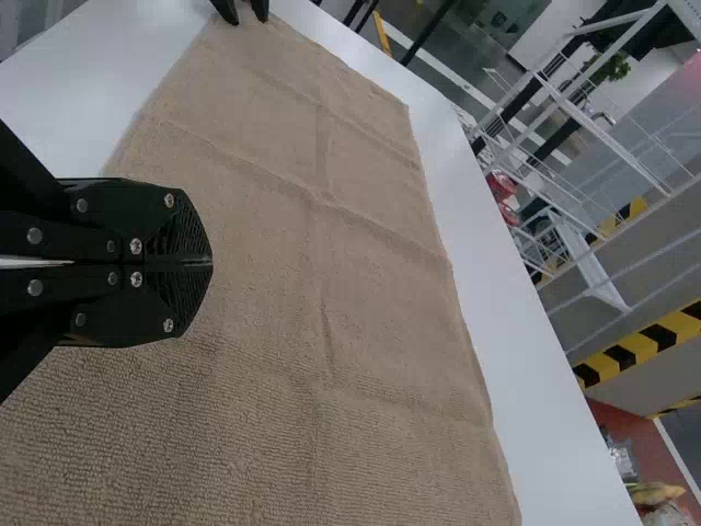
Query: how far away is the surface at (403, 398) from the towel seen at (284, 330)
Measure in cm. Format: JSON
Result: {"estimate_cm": 10.1}
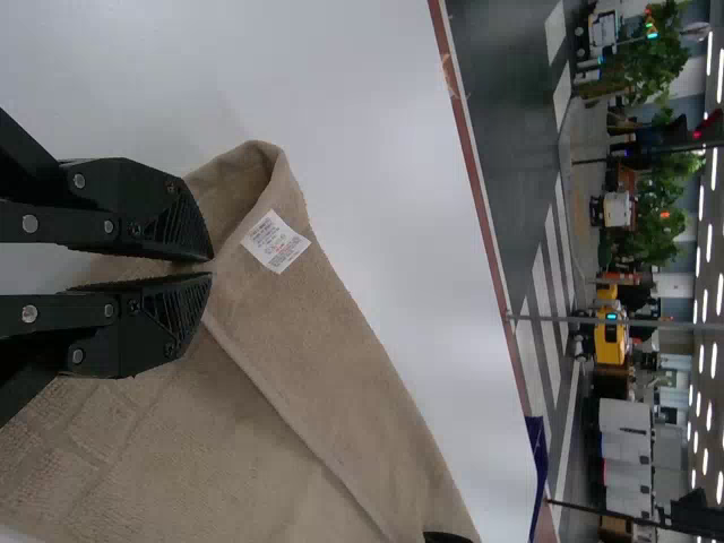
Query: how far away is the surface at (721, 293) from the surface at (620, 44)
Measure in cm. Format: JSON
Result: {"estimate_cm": 519.1}
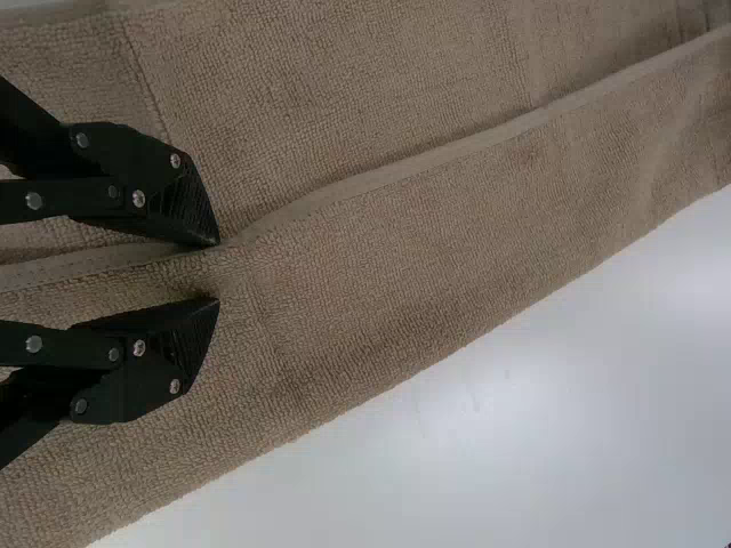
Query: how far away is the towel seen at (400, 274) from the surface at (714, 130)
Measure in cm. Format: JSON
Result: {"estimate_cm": 28.5}
